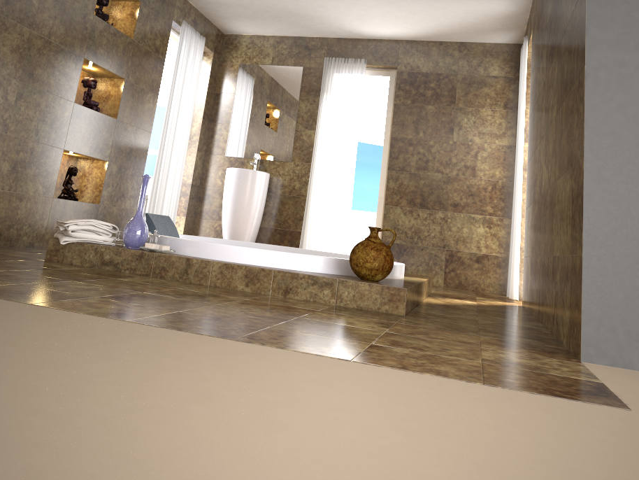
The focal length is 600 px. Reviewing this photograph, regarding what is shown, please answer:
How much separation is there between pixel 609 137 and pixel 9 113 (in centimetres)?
353

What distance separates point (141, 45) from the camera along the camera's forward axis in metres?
5.15

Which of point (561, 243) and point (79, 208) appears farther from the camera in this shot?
point (79, 208)

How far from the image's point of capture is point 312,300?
10.2ft

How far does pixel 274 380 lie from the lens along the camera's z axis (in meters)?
1.37

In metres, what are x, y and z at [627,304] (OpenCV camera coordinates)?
(1.06, 0.21, 2.21)

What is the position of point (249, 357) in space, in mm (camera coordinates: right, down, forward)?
(-170, 275, 1576)

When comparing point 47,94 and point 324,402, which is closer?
point 324,402

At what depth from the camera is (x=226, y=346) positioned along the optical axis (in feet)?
5.54

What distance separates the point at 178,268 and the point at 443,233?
344 centimetres

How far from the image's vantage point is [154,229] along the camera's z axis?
14.0ft

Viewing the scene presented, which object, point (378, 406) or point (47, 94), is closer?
point (378, 406)

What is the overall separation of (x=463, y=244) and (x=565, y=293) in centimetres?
348

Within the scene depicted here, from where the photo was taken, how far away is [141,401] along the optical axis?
1.11 metres

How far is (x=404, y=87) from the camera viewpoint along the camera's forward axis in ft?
20.5

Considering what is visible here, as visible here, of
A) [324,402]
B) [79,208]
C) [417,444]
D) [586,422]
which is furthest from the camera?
[79,208]

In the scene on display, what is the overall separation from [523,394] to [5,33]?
144 inches

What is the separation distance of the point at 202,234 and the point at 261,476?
5998mm

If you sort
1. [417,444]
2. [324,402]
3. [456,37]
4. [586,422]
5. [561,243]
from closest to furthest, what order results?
[417,444] < [324,402] < [586,422] < [561,243] < [456,37]

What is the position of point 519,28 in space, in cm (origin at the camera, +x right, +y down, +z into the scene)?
(193, -200, 554)

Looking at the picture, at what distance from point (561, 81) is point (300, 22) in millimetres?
3749

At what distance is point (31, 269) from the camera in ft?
9.58

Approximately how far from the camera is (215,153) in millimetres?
6718
